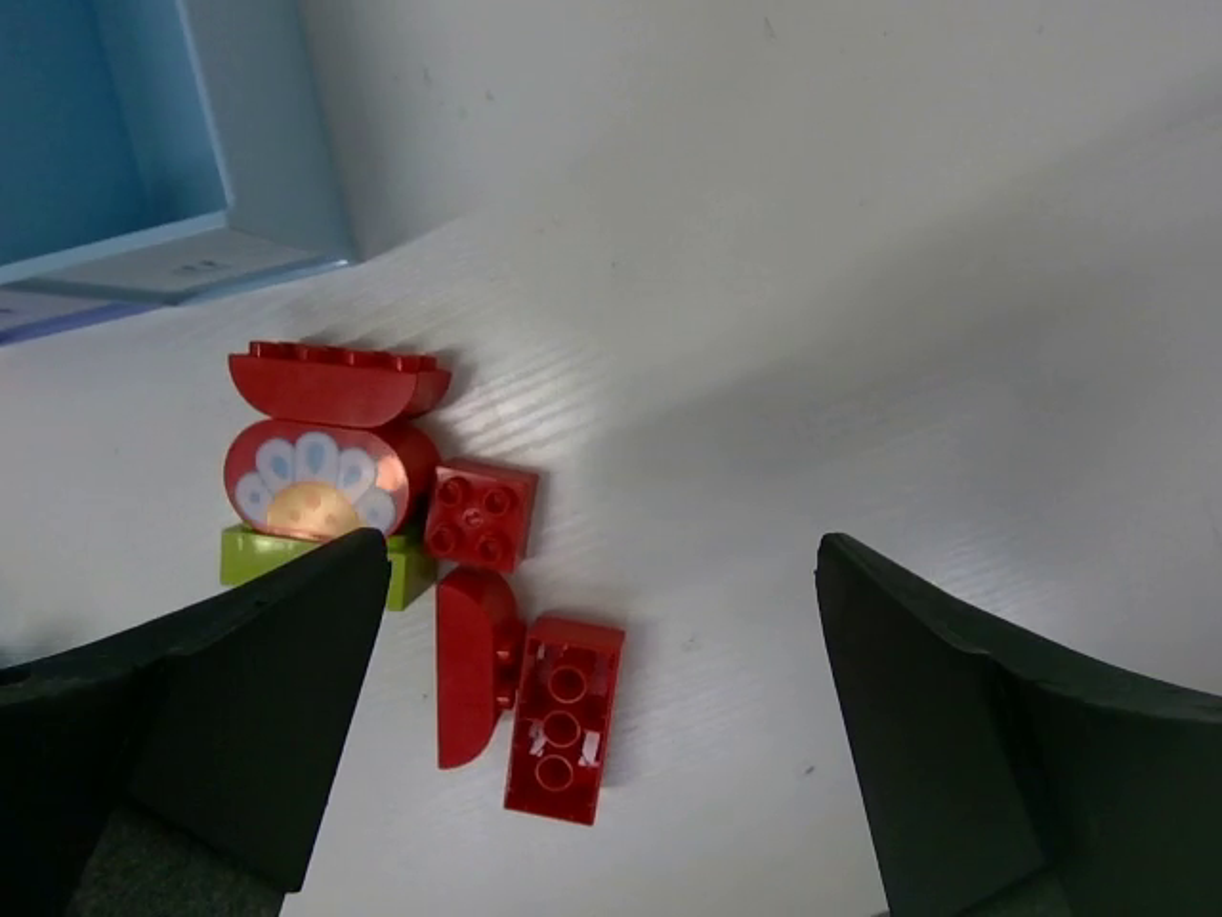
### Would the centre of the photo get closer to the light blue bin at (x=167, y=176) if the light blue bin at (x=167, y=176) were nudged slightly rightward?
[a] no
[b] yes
[b] yes

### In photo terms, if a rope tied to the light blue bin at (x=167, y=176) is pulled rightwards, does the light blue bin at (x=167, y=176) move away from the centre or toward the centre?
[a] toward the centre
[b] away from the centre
[a] toward the centre

